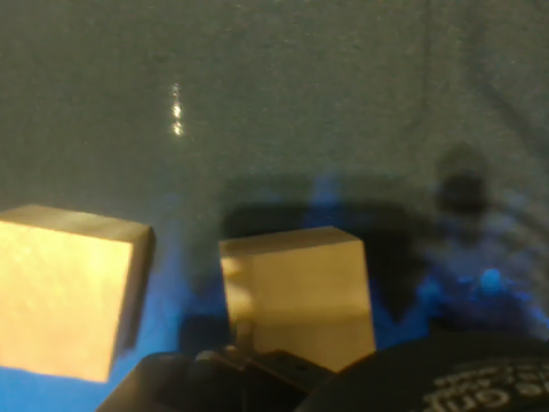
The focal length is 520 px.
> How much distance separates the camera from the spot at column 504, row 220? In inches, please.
approximately 11.4 inches
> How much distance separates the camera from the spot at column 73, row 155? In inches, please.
approximately 10.1 inches
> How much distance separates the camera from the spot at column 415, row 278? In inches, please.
approximately 11.2 inches
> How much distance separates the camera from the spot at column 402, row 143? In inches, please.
approximately 10.9 inches
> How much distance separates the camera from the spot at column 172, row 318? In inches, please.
approximately 10.6 inches
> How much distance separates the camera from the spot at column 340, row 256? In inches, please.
approximately 8.6 inches
